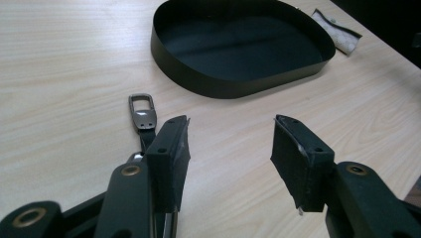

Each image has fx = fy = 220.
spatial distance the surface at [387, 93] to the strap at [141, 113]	0.406 m
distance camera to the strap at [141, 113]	0.188 m
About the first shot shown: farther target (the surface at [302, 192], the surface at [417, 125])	the surface at [417, 125]
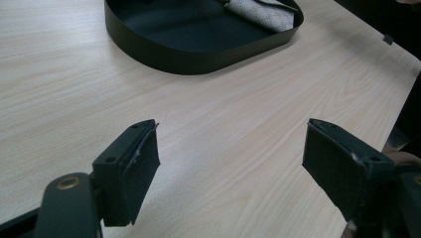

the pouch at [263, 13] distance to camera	0.310 m
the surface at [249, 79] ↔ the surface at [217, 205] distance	0.146 m
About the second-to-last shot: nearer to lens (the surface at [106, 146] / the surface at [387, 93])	the surface at [106, 146]
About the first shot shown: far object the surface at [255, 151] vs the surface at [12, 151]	the surface at [255, 151]
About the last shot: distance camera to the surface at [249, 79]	0.244 m
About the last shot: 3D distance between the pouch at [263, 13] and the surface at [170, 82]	0.196 m
